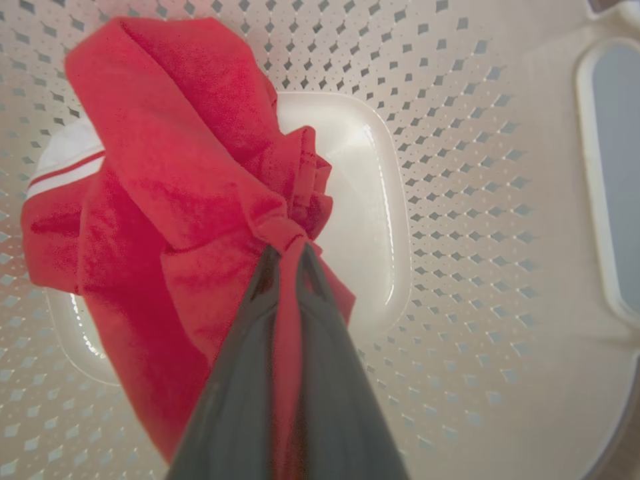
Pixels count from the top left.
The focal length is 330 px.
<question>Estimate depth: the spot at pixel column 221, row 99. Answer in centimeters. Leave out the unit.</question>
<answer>16.8</answer>
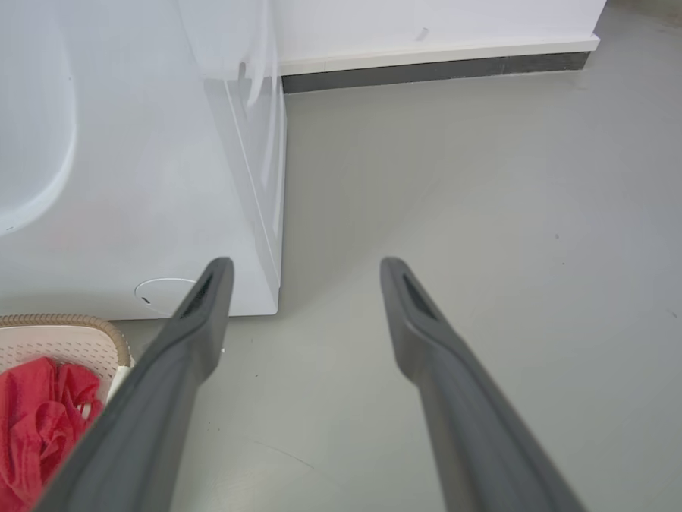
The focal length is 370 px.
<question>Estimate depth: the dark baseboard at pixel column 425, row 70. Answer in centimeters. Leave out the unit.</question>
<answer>84.6</answer>
